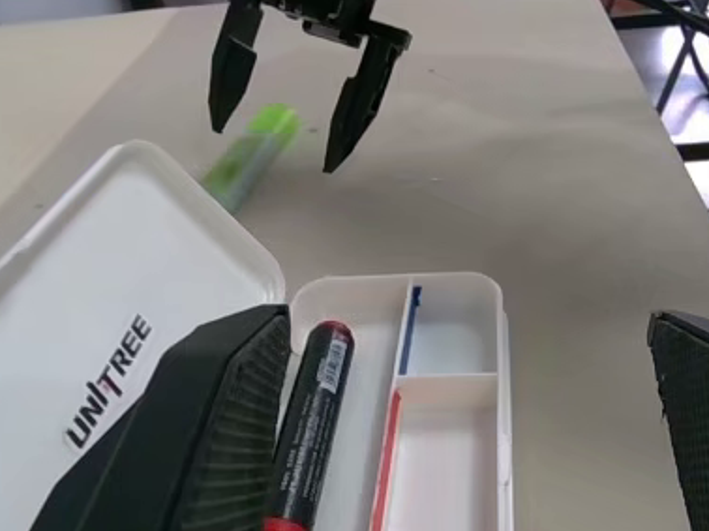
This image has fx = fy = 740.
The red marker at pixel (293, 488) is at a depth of 225 millimeters.
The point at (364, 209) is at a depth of 381 millimeters.
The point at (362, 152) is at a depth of 430 millimeters.
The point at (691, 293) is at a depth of 290 millimeters.
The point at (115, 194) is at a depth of 232 millimeters.
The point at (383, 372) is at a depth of 283 millimeters.
